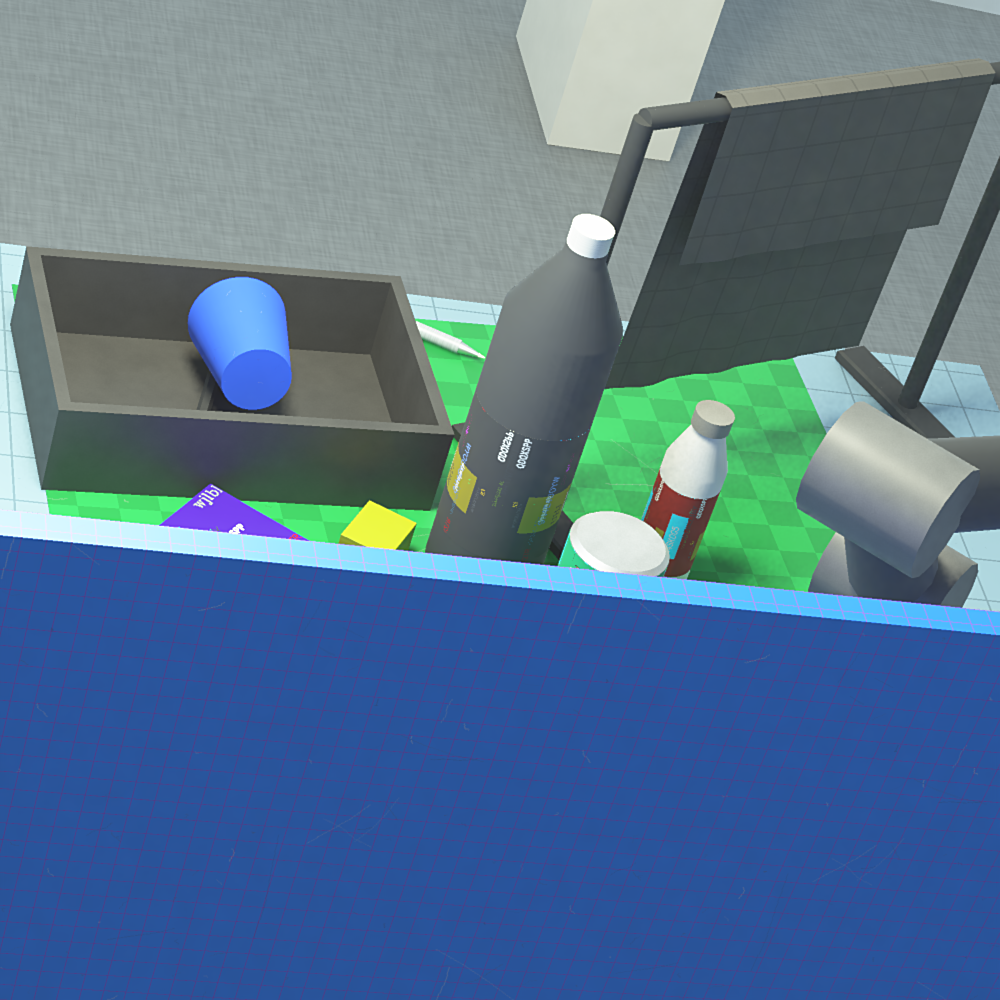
**Which object, the spot at pixel (x=882, y=237) or the spot at pixel (x=4, y=963), has more distance to the camera?**
The spot at pixel (x=882, y=237).

**Camera distance of the cup near (x=243, y=340), in metres?**
2.44 m.

**Guess how far the bottle near (x=533, y=406) is from the lens. Give it in metres.**
2.30 m.

**Give me the depth of the spot at pixel (x=699, y=510). Give it in metres.**
2.43 m.

**Give the 3D distance separating the cup near (x=243, y=340) and the bottle near (x=533, y=406). Give it in metres.**
0.26 m.

**What depth does the camera see the spot at pixel (x=926, y=181) at, in metres?**
2.53 m.

**If you measured straight from the spot at pixel (x=882, y=237) to the spot at pixel (x=208, y=294) with a ruler, what would you get, in metres?**
0.54 m.

